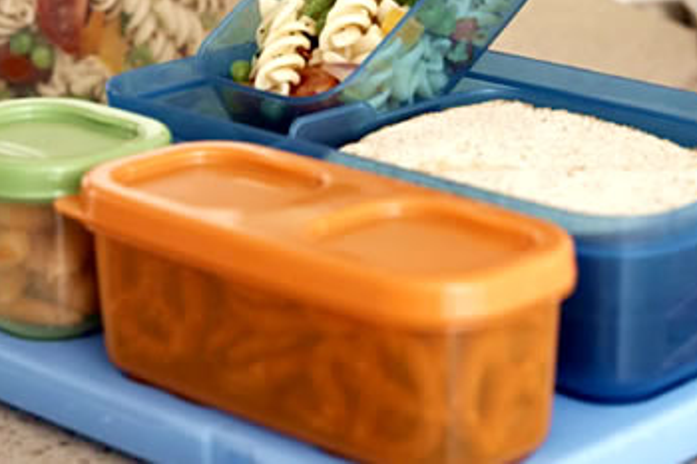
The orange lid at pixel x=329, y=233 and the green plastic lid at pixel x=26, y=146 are 0.120 m apart.
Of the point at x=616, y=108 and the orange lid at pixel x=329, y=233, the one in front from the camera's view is the orange lid at pixel x=329, y=233.
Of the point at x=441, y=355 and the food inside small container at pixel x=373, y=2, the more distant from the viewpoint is the food inside small container at pixel x=373, y=2.
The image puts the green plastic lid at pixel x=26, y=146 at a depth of 0.617 m.
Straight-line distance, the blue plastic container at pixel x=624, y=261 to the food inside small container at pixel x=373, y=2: 0.174 m.
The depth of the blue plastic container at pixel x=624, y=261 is 0.551 m.
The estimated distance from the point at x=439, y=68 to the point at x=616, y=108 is 0.059 m.
